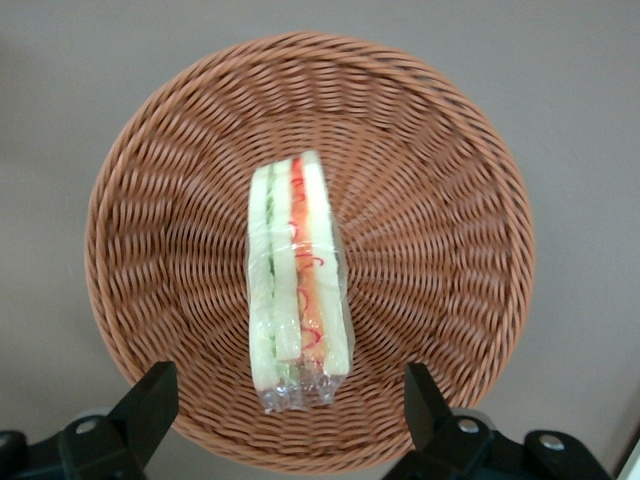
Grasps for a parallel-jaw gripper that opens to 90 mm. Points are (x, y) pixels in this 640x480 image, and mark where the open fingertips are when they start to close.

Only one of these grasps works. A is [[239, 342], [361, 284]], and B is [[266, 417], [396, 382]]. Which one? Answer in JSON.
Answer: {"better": "A", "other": "slips"}

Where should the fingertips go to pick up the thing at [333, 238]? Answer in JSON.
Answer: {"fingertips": [[234, 325], [364, 284]]}

